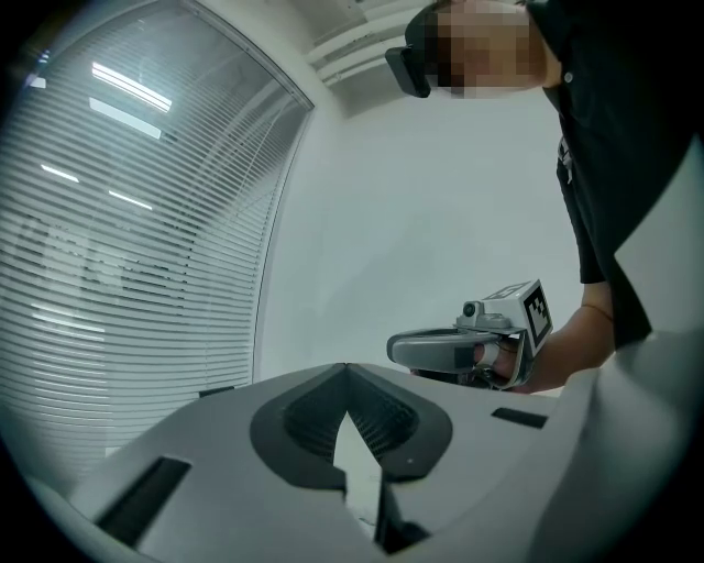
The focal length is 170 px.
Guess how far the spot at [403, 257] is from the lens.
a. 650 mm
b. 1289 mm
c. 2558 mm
a
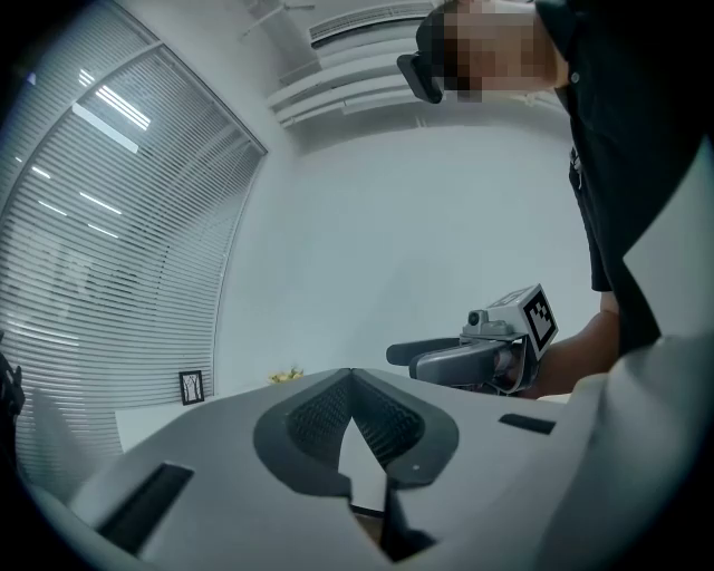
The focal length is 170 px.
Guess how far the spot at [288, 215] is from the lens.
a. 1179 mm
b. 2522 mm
a
